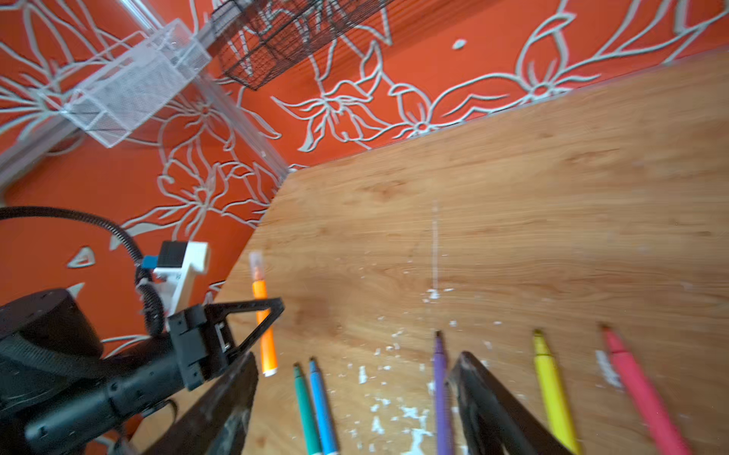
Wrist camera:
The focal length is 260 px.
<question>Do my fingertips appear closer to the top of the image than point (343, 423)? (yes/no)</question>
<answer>Yes.</answer>
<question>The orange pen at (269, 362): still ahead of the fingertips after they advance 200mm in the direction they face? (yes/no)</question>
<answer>No.</answer>
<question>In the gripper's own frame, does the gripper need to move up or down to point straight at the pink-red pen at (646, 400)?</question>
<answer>Shift down.</answer>
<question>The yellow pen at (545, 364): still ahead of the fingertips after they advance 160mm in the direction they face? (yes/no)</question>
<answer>No.</answer>
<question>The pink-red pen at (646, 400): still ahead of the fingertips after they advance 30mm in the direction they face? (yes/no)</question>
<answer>Yes.</answer>
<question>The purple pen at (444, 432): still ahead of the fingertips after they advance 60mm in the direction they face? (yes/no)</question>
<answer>Yes.</answer>
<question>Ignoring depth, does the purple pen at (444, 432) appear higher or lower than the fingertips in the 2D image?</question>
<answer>The purple pen at (444, 432) is lower in the 2D image.</answer>
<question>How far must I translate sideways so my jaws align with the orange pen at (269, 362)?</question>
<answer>4.0in to the left.</answer>
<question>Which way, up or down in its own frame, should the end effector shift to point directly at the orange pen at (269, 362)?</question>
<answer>To aim directly at the orange pen at (269, 362), the end effector must shift, in its own frame, down.</answer>
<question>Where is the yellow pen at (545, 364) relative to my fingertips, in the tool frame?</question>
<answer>Go 7.2in to the right, 5.4in down and 3.8in forward.</answer>
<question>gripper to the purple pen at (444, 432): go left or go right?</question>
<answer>Right, no doubt.</answer>
